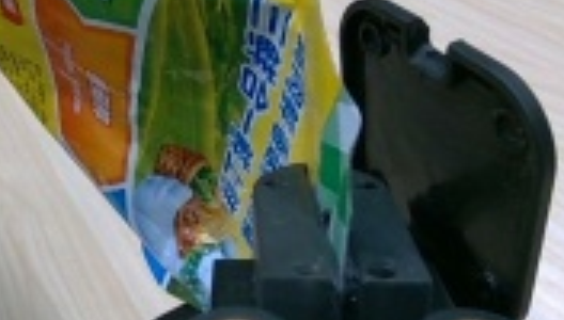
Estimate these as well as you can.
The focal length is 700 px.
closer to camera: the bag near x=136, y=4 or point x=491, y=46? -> the bag near x=136, y=4
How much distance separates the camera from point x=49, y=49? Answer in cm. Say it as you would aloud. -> seventeen centimetres
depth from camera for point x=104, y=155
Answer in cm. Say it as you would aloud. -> eighteen centimetres
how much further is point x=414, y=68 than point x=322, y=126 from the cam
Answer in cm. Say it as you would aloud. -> four centimetres
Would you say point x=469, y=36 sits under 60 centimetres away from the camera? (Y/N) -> Y
